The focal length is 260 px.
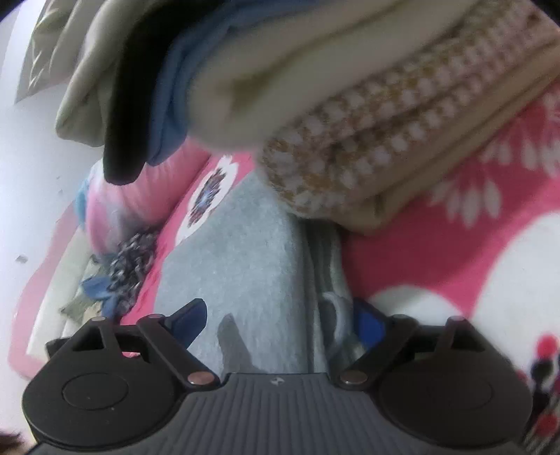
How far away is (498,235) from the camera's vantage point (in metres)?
0.098

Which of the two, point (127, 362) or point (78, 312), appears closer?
point (127, 362)

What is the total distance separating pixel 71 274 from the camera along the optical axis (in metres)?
1.247

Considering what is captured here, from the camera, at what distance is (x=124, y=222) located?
767 mm

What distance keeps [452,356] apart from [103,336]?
10.9cm

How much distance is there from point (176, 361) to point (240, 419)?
0.089 feet

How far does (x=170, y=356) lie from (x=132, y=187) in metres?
0.771

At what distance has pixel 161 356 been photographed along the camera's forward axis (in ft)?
0.214

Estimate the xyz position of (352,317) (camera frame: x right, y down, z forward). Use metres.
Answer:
(0.034, 0.034, 0.111)

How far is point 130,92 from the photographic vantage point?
0.068 metres

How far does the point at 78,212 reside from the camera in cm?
89.2

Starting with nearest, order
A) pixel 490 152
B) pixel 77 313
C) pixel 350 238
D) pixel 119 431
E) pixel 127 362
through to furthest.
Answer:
1. pixel 119 431
2. pixel 127 362
3. pixel 490 152
4. pixel 350 238
5. pixel 77 313

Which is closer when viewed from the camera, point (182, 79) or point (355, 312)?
point (182, 79)

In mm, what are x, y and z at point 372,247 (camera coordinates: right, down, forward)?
(61, 3, 160)

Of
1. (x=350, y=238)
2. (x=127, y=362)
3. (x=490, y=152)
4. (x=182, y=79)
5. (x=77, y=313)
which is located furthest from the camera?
(x=77, y=313)

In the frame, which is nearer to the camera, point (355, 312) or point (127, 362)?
point (127, 362)

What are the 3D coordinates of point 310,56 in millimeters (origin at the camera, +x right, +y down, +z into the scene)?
(13, -71, 82)

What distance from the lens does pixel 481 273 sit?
0.099 metres

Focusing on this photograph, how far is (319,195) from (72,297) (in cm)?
167.7

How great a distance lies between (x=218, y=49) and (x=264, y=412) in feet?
0.367

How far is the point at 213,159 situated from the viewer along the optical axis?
66.6 cm

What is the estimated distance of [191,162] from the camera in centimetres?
67.3

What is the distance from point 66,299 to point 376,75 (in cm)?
173.4
